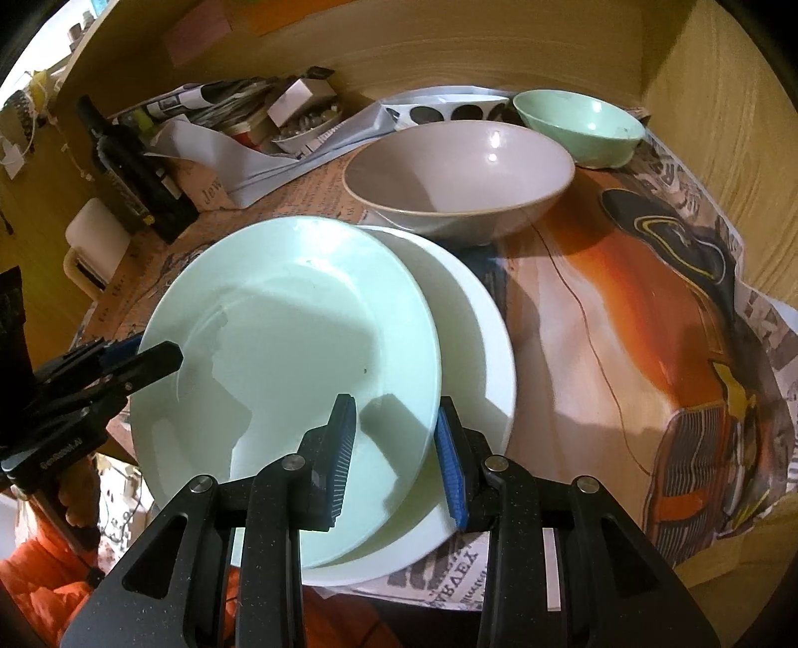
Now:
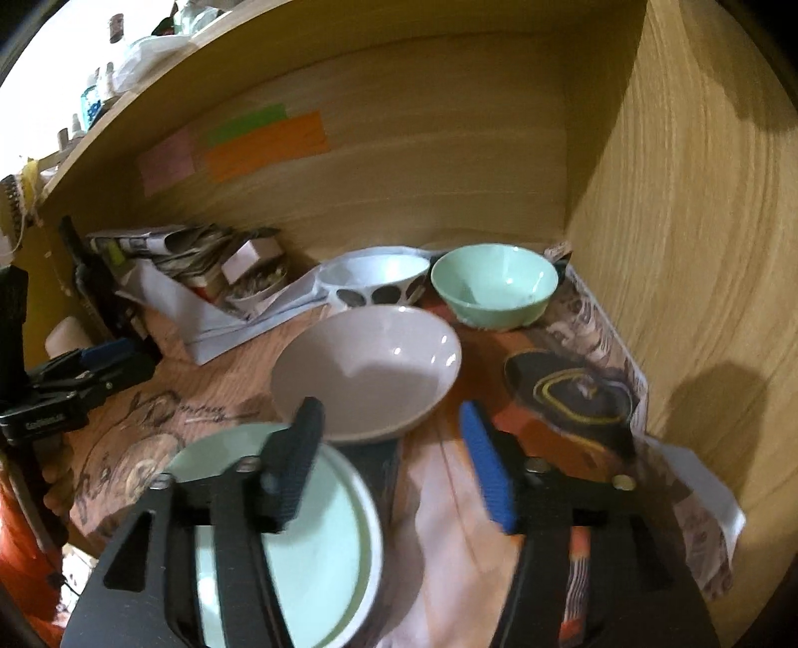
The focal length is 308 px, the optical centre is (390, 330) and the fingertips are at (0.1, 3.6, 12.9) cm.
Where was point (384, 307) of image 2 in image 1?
[467, 121]
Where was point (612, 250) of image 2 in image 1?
[697, 114]
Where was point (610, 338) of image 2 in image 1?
[697, 198]
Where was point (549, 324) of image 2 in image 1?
[636, 173]
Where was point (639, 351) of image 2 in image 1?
[731, 210]
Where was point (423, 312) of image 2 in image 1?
[516, 125]
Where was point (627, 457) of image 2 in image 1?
[727, 315]
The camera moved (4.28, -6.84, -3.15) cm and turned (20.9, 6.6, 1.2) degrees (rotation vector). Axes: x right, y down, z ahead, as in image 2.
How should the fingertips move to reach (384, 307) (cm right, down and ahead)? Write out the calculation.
In image 1: (467, 121)
Lens distortion: too large to triangulate
Depth by eye: about 29.6 cm
Right of the camera = (x - centre x) * depth / focal length = (384 - 390) * 29.6 / 308 = -0.6 cm
Down from the camera = (y - centre y) * depth / focal length = (307 - 330) * 29.6 / 308 = -2.2 cm
From the fingertips = (right, down, depth) - fingertips = (-0.6, -2.2, 29.6) - (0.1, 3.6, 12.9) = (-0.7, -5.8, 16.7) cm
Between the fingers? no
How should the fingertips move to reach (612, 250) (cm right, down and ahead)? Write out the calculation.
In image 1: (697, 114)
Lens distortion: too large to triangulate
Depth by eye: about 23.3 cm
Right of the camera: about 21.4 cm
Down from the camera: about -7.7 cm
From the fingertips = (right, down, depth) - fingertips = (21.4, -7.7, 23.3) - (0.1, 3.6, 12.9) = (21.3, -11.3, 10.4) cm
Between the fingers? no
